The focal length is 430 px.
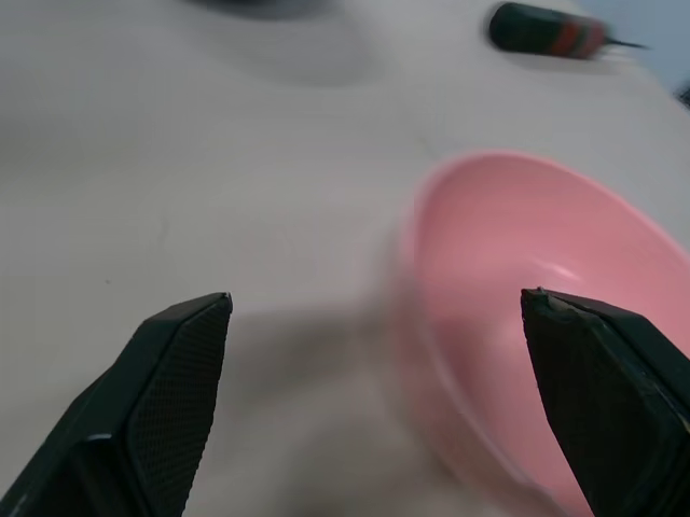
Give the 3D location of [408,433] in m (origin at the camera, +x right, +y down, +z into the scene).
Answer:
(0.023, 0.060, 0.145)

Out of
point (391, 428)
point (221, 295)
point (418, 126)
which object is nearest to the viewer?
point (221, 295)

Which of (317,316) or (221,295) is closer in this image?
(221,295)

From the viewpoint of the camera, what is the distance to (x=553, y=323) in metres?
0.085

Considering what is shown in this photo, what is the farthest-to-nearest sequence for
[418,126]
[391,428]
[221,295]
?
[418,126] → [391,428] → [221,295]

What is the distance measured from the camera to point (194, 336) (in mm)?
79

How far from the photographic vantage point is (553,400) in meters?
0.085

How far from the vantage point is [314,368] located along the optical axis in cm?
14.8

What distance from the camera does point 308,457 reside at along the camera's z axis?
12.8cm

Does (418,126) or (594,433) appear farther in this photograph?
(418,126)

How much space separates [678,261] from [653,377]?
170 mm

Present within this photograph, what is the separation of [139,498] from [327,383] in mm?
90

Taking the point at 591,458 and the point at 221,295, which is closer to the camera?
the point at 591,458

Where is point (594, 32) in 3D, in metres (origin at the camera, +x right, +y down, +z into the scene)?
(0.238, -0.210, 0.392)

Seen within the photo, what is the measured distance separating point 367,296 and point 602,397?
0.352ft

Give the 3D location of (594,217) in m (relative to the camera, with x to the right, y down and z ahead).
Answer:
(0.123, -0.020, 0.204)

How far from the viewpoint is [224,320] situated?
3.80 inches

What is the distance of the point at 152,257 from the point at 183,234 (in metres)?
0.016

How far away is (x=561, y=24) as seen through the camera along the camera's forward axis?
0.365m

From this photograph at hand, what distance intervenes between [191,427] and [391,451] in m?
0.084

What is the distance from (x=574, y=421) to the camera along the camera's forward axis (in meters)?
0.077

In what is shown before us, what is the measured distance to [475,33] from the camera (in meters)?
0.388

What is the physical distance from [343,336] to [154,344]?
0.096 metres
